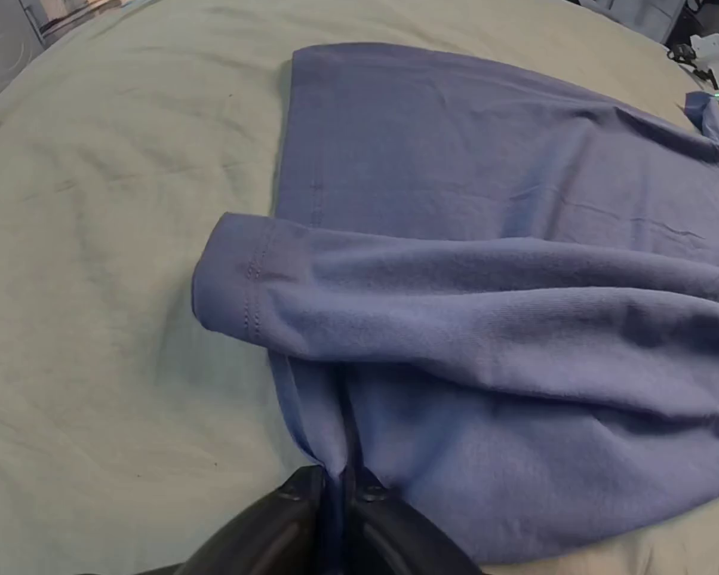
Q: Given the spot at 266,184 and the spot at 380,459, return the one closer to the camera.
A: spot at 380,459
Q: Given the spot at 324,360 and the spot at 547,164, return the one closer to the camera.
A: spot at 324,360
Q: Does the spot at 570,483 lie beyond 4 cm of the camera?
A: Yes
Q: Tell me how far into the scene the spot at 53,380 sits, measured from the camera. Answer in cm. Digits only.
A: 10.9
